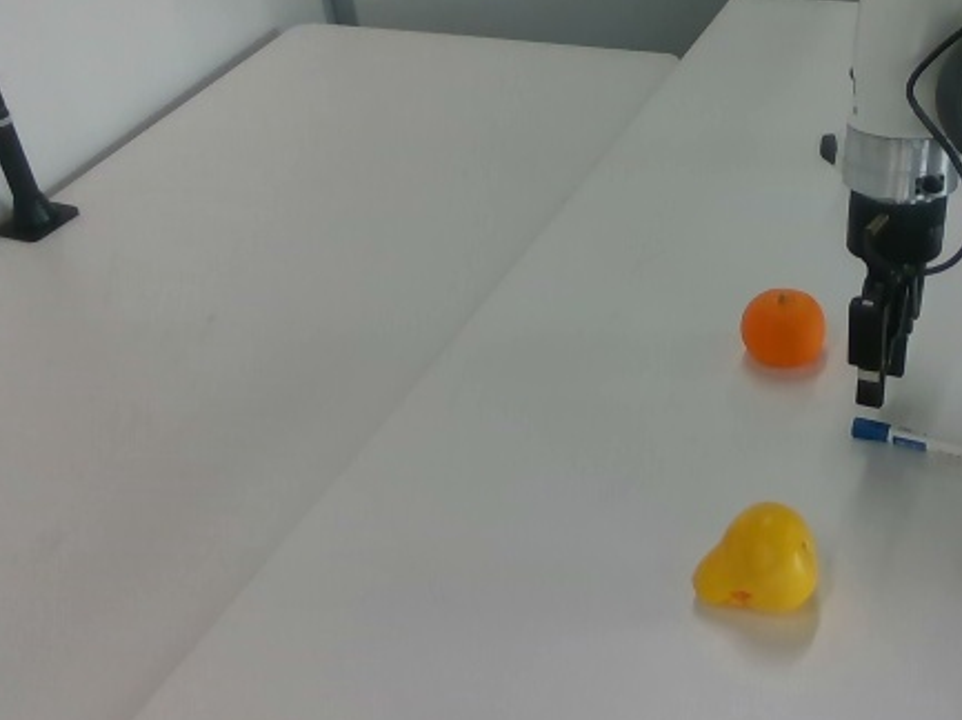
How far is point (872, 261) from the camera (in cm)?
103.2
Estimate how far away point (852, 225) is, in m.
1.041
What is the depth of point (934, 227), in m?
1.022
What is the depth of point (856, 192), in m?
1.049
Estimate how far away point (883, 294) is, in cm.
103.6
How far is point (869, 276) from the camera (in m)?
1.037
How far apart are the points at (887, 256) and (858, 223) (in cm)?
3.4
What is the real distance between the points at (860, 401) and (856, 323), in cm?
8.1
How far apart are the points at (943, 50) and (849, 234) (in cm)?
16.3
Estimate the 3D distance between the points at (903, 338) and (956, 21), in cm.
28.0
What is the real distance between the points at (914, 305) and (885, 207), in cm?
10.1
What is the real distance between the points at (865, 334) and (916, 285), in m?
0.077
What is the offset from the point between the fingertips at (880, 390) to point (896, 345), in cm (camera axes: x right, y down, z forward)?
1.5, -3.7, 1.1
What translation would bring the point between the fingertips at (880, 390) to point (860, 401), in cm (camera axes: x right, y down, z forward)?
-2.2, 0.8, -3.6
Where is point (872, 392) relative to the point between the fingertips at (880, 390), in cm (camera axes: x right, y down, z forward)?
-1.4, 0.1, -4.4
